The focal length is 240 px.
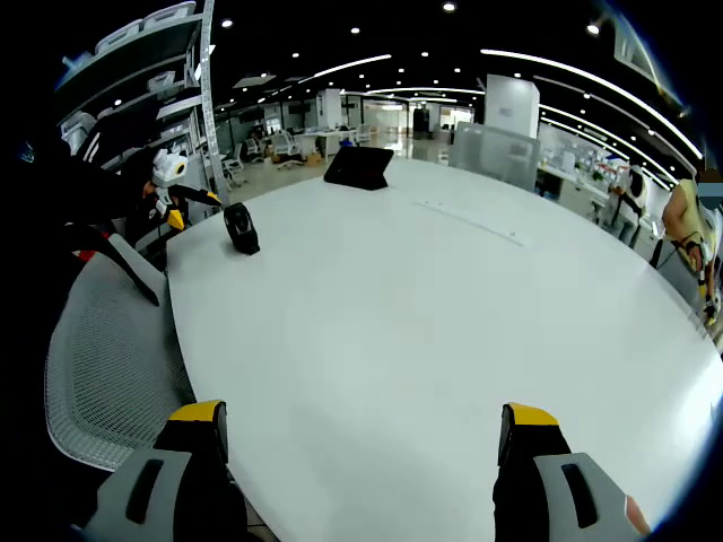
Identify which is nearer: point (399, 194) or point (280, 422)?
point (280, 422)

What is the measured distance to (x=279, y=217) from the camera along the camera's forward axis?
20.63 inches

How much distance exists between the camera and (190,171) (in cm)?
101.1

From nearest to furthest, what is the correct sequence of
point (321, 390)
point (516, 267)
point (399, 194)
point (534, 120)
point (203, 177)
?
point (321, 390) < point (516, 267) < point (399, 194) < point (203, 177) < point (534, 120)

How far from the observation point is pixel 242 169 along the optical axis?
156.10 inches

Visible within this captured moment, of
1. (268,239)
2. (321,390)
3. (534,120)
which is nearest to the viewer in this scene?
(321,390)

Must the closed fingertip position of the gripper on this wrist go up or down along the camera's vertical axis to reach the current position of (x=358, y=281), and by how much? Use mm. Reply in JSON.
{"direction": "up", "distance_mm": 69}

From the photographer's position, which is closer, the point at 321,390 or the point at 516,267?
the point at 321,390

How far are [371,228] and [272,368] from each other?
0.319m

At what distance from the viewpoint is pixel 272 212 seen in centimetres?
54.7

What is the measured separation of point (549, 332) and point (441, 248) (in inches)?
8.98

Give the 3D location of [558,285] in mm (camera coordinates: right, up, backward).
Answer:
(340, 4, -318)

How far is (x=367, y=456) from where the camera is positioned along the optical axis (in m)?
0.165

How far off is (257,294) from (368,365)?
7.67 inches

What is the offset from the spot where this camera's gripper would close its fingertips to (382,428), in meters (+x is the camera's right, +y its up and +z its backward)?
(0.012, -0.063, -0.059)

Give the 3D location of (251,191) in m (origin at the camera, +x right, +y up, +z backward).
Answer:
(-1.591, 1.354, -2.920)

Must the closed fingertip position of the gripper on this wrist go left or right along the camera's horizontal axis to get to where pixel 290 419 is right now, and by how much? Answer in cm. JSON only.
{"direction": "left", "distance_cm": 7.2}

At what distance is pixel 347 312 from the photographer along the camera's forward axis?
29.4 centimetres

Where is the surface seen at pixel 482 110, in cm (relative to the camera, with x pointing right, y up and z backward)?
(247.3, 369.6, -351.0)

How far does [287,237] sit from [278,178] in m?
3.434

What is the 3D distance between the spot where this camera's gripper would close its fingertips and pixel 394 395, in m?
0.097

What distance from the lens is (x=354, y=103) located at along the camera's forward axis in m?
4.667

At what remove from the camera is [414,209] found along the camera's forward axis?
20.74 inches

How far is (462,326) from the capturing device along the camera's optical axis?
0.269 metres

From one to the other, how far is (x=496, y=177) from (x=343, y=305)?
1.103m

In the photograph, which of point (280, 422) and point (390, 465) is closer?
point (390, 465)

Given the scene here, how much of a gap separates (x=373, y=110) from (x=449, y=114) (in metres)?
1.856
